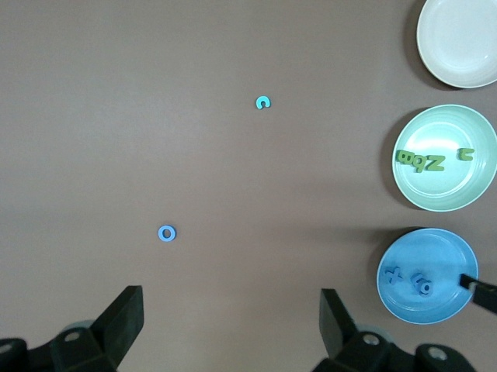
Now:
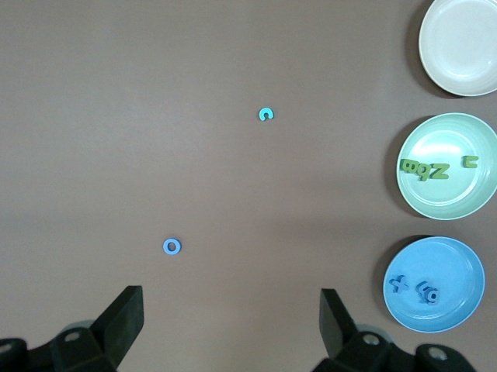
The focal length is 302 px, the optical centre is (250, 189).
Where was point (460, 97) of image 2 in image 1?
[458, 89]
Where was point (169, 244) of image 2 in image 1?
[164, 231]
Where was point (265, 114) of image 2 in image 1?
[262, 102]
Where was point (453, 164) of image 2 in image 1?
[449, 156]
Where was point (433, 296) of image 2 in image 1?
[426, 288]
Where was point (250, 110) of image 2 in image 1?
[247, 98]
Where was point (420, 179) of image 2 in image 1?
[416, 170]
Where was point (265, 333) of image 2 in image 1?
[259, 322]
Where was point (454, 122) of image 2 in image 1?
[451, 113]
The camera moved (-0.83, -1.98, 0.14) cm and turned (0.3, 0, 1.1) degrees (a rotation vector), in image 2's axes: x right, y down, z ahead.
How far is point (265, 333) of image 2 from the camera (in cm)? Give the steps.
Match in image 1: (259, 322)
Lens distortion: small
Without the rotation = (259, 322) rotated by (-0.3, 0, -1.1) degrees = (262, 324)
Shift in y = 324 − 333 = -9 px, too small to triangulate
Depth ≈ 61.6 cm
